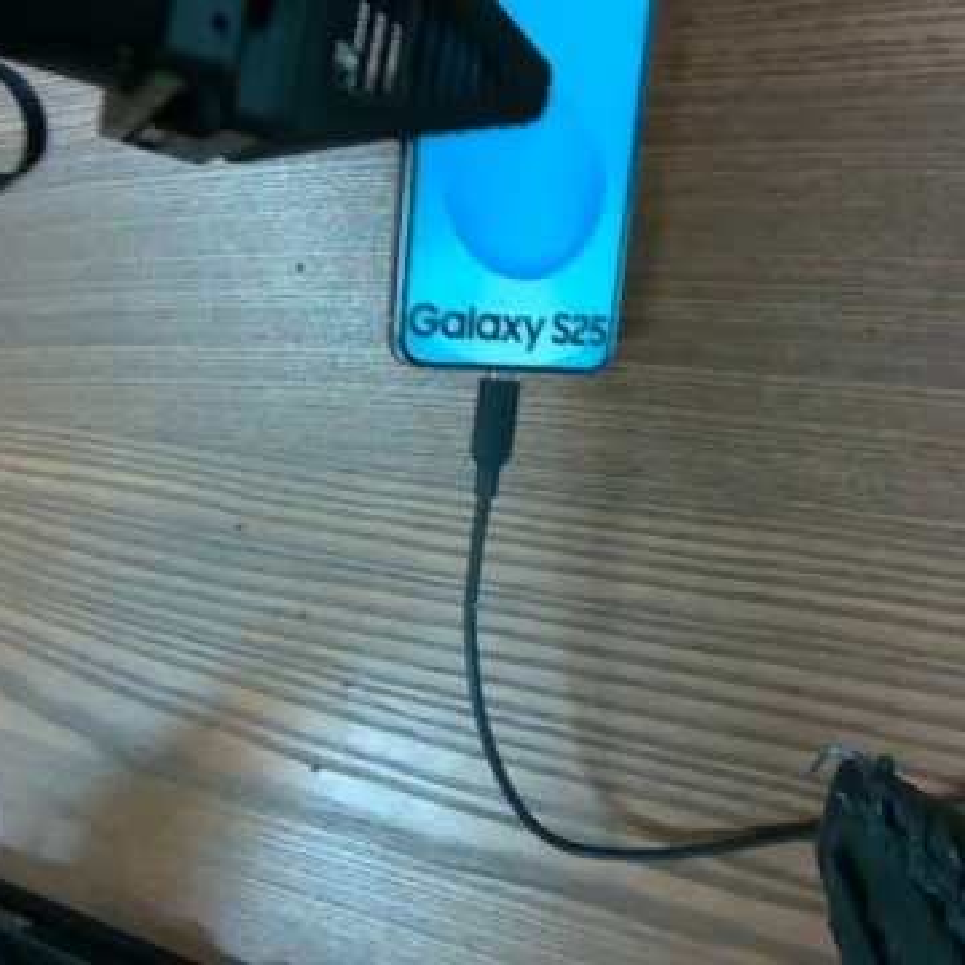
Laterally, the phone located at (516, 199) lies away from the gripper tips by 0.029 m right.
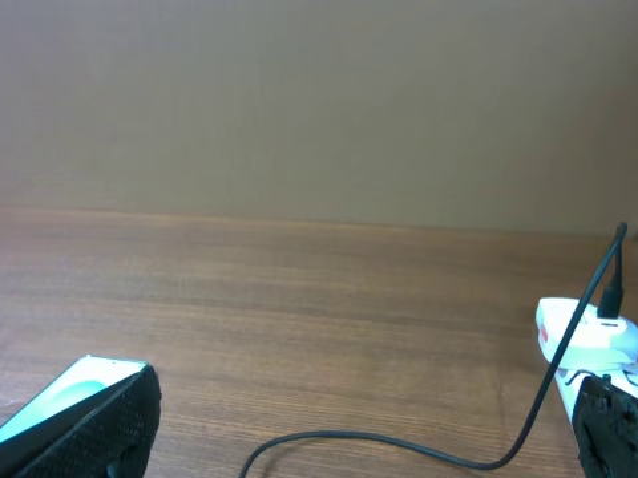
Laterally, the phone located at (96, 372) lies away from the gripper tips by 0.225 m left.
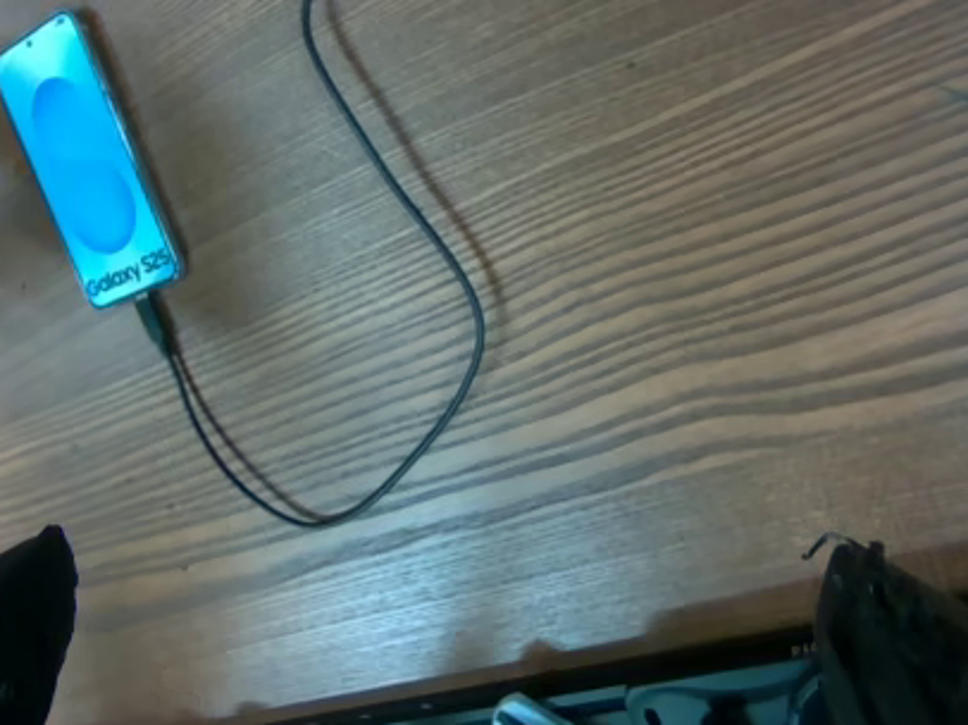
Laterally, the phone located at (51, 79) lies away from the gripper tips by 0.208 m left.
